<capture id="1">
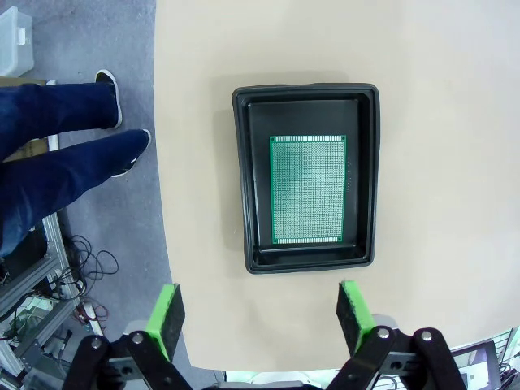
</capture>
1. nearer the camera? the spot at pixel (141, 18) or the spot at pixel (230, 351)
The spot at pixel (230, 351).
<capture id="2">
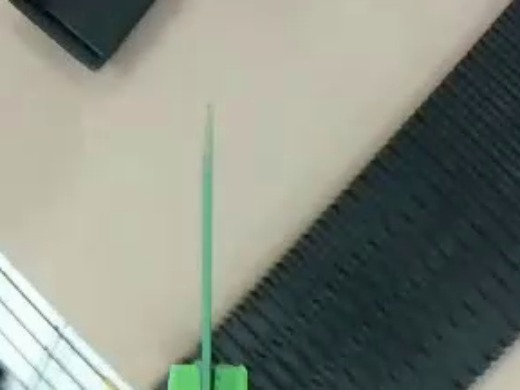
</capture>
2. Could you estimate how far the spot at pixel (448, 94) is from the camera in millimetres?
Approximately 488 mm.
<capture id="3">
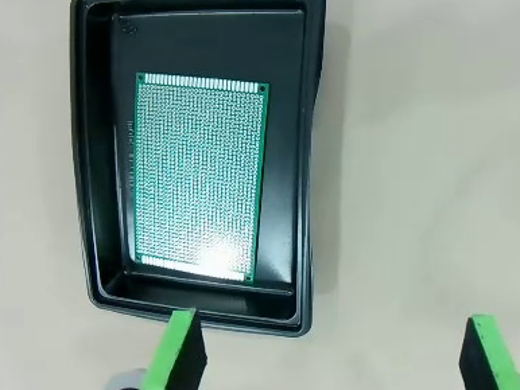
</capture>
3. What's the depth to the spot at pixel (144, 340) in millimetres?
Approximately 329 mm.
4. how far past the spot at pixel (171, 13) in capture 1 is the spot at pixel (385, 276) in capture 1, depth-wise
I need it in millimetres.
Approximately 83 mm.
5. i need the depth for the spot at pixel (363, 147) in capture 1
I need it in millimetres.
Approximately 284 mm.
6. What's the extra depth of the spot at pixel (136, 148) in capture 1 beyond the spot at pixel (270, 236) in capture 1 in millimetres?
Approximately 691 mm.
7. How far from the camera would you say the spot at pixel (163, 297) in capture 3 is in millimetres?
Approximately 289 mm.
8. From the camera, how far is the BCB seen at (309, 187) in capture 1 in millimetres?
Approximately 309 mm.
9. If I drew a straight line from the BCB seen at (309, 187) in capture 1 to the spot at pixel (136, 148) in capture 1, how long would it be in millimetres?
Approximately 892 mm.
